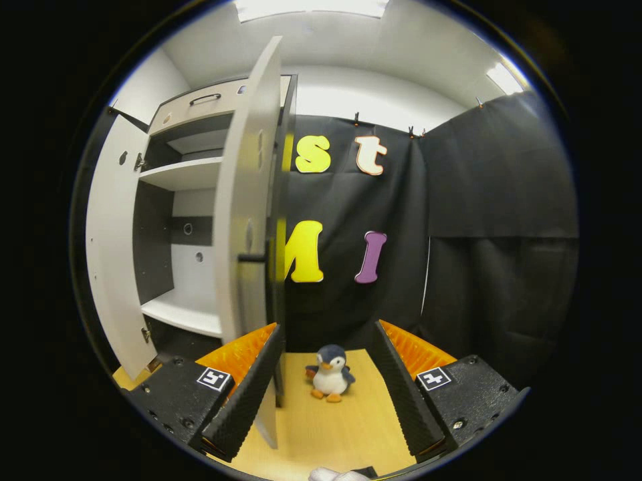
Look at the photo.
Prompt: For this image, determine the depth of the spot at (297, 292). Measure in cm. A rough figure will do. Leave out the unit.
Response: 91

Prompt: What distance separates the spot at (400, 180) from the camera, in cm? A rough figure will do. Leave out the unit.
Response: 100

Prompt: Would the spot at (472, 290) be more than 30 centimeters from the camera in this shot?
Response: Yes

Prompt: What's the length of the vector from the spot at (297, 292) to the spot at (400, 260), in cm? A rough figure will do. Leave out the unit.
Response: 55

